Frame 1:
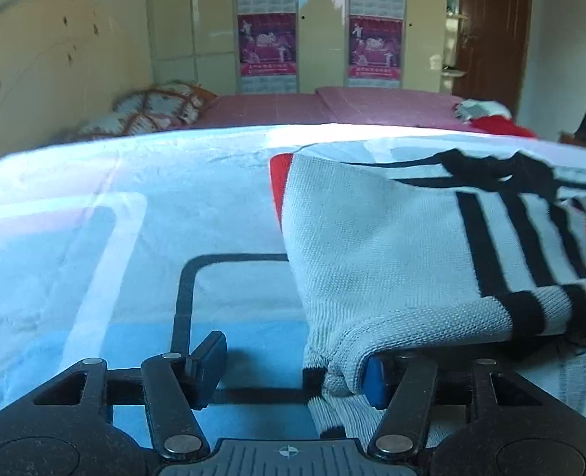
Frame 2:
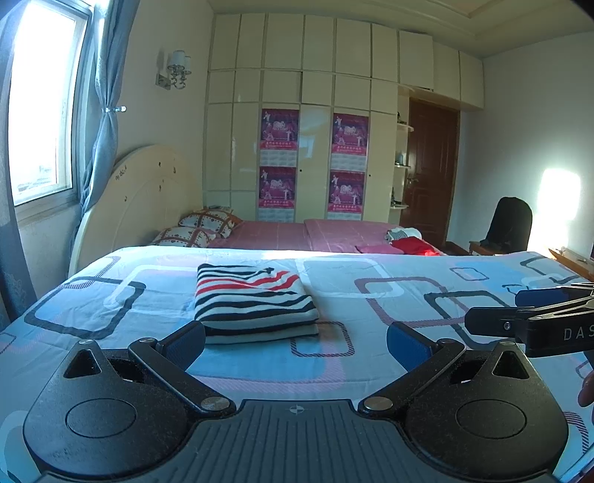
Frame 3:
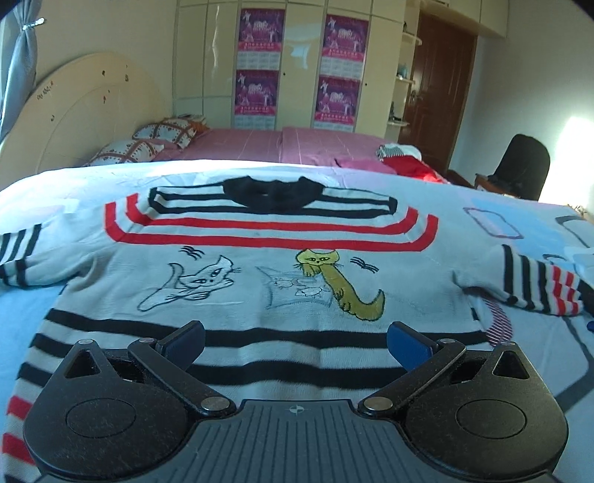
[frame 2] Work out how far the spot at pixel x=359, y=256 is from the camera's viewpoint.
899 mm

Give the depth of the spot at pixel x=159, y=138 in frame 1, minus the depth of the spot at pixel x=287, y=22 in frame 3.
-1407 mm

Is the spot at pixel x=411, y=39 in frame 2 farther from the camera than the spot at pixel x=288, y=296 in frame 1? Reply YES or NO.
YES

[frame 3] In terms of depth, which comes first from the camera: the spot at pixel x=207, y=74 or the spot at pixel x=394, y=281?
the spot at pixel x=394, y=281

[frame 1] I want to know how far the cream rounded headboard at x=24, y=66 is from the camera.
800 mm

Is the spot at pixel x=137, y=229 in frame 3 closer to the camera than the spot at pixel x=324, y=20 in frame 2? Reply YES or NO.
YES

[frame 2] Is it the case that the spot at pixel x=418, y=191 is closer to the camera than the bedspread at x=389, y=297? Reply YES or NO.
NO

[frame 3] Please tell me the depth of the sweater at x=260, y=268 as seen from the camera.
286 mm

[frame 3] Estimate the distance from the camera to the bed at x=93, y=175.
459 mm

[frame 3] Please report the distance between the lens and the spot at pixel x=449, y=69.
2420 mm

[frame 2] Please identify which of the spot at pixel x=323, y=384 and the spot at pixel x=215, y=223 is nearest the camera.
the spot at pixel x=323, y=384

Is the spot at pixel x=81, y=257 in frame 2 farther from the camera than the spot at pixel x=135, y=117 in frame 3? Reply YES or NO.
NO

